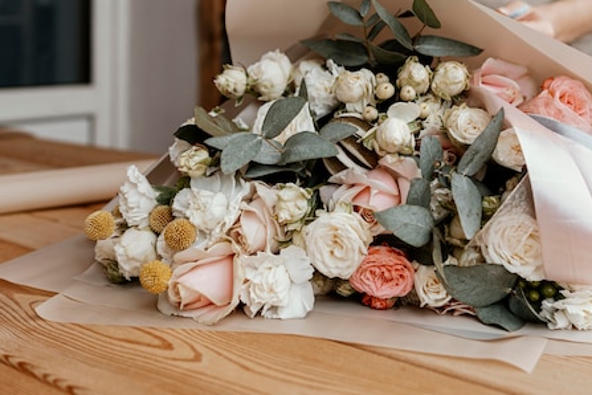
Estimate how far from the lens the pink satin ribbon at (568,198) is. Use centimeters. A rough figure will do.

87 centimeters

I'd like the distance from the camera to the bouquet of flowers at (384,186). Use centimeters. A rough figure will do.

91 centimeters

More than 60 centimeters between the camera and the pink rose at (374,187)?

Yes

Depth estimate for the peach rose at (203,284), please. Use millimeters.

876 millimeters

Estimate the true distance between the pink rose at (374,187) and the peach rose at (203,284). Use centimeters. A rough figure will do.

15 centimeters

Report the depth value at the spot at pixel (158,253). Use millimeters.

927 millimeters

